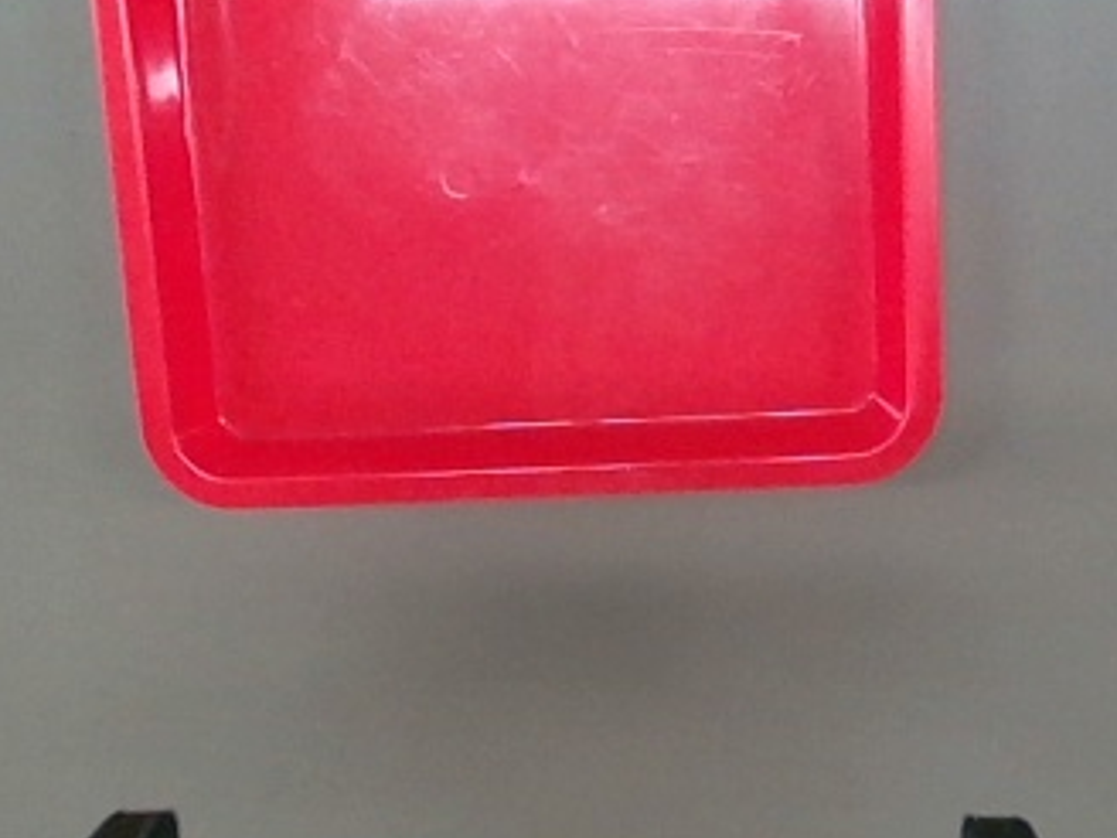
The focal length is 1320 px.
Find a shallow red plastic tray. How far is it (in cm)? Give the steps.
Pixel: (522, 144)
Endpoints: (118, 181), (935, 146)
Size in pixels = √((935 - 118)² + (181 - 146)²) = 818 px
True size ≈ 32.7 cm
Depth = focal length × true size / size in pixels = 1320 × 32.7 / 818 = 52.8 cm
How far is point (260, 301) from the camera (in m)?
0.564
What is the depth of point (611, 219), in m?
0.555
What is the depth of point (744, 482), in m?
0.545
